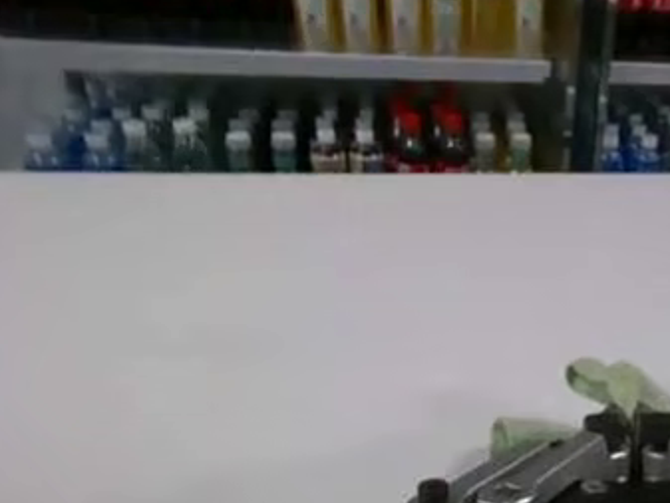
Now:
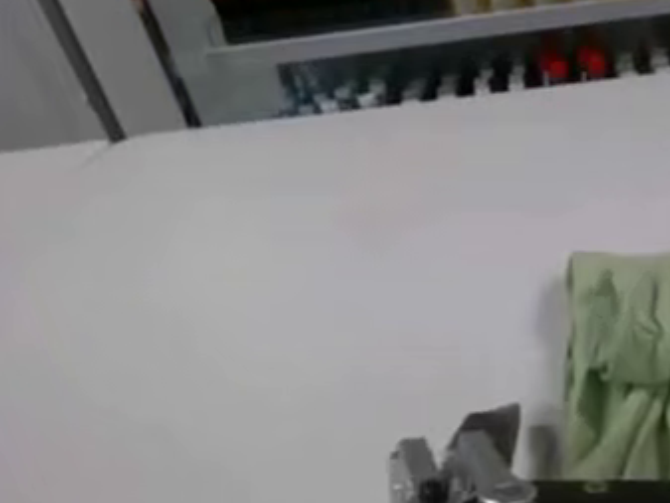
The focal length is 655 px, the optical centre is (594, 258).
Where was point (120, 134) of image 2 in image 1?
out of view
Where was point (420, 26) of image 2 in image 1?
[258, 55]
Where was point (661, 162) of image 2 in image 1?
[562, 283]
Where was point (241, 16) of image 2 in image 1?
[23, 7]
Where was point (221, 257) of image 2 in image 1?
[13, 375]
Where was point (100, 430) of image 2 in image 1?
out of view
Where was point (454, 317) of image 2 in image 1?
[347, 479]
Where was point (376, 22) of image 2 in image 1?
[207, 43]
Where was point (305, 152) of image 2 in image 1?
[133, 224]
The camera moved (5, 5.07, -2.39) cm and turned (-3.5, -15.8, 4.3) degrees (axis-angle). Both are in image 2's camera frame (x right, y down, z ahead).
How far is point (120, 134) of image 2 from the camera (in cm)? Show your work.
Same point in image 1: out of view, so can't triangulate
Depth ≈ 187.3 cm
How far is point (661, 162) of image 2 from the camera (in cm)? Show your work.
Same point in image 1: (562, 283)
Lens distortion: small
Corrected for the turn = (562, 283) rotated by (3.5, 15.8, -4.3) degrees = (746, 238)
Parallax in x = 746 - 661 = 85 px
Pixels from centre = 746 - 594 = 152 px
Depth = (focal length × move right - pixels from centre × move ahead) / parallax = (655 × 5 - 152 × (-2.39)) / 85 = (3275 - (-363.28)) / 85 = 3638.28 / 85 = 42.8 cm
